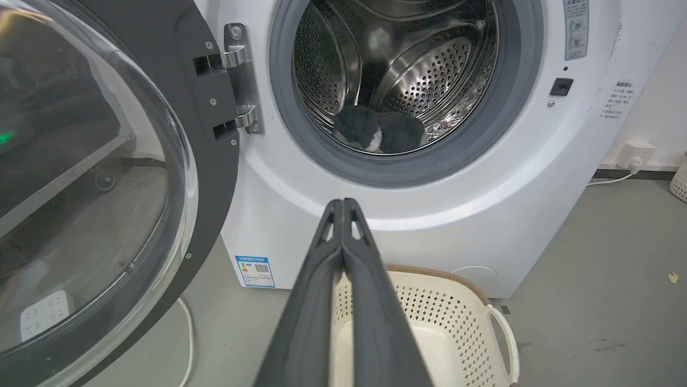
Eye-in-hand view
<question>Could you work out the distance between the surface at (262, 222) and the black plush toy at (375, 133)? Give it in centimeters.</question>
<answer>28.1 centimeters</answer>
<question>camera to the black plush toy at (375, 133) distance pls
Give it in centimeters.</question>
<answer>53.4 centimeters</answer>
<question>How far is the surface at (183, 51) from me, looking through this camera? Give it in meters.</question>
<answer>0.265 meters</answer>
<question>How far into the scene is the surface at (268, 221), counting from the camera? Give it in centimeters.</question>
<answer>48.5 centimeters</answer>
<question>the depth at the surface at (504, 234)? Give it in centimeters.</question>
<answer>47.1 centimeters</answer>
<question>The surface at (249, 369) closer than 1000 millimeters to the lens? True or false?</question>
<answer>true</answer>
